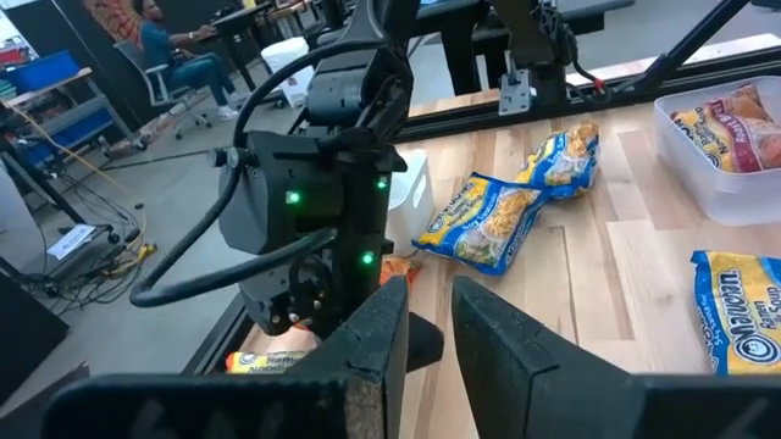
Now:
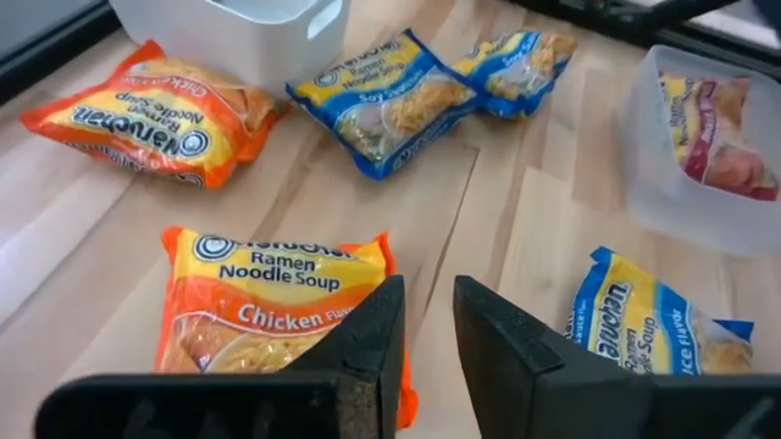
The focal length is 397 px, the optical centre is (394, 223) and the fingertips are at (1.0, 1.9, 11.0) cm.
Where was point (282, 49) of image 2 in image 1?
[402, 222]
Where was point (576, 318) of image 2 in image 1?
[703, 310]
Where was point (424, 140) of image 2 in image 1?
[519, 237]
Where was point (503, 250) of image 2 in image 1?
[618, 286]
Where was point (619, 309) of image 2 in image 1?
[738, 290]
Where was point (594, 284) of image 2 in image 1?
[706, 281]
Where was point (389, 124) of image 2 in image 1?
[491, 236]
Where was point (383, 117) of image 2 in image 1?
[484, 233]
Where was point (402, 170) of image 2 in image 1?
[513, 262]
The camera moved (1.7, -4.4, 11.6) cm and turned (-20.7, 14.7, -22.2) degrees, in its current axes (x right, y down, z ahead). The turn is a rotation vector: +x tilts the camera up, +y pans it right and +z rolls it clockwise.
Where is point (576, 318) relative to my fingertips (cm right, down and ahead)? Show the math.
Match in image 1: (703, 310)
Lens distortion: small
With the camera's turn undone = (703, 310) rotated by (20.7, -14.7, 22.2) degrees = (536, 239)
Shift in y = 239 − 318 = -79 px
Pixels from centre = 239 − 223 = 16 px
Depth = (focal length × move down − pixels from centre × move ahead) / shift = (397 × (-4.4) − 16 × 11.6) / (-79) = (-1746.8 − 185.6) / (-79) = -1932.4 / (-79) = 24.5 cm
Right of the camera ≈ 11.4 cm
Down from the camera ≈ 6.0 cm
From the fingertips = (right, down, depth) − fingertips = (11.4, 6.0, 24.5) − (1.0, 1.9, 11.0) = (10.4, 4.1, 13.5) cm
Is that point where the fingertips would close? no
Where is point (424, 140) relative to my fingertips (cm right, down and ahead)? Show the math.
Match in image 1: (519, 237)
Lens distortion: small
With the camera's turn undone = (519, 237) rotated by (20.7, -14.7, 22.2) degrees = (431, 122)
Shift in y = 122 − 140 = -18 px
Pixels from centre = 122 − 223 = -101 px
Depth = (focal length × move down − pixels from centre × move ahead) / shift = (397 × (-4.4) − (-101) × 11.6) / (-18) = (-1746.8 − (-1171.6)) / (-18) = -575.2 / (-18) = 32.0 cm
Right of the camera = (x − centre x) × depth / focal length = (424 − 394) × 32.0 / 397 = 2.4 cm
Down from the camera = (y − centre y) × depth / focal length = (140 − 223) × 32.0 / 397 = -6.7 cm
From the fingertips = (right, down, depth) − fingertips = (2.4, -6.7, 32.0) − (1.0, 1.9, 11.0) = (1.4, -8.6, 21.0) cm
Is that point where the fingertips would close? no
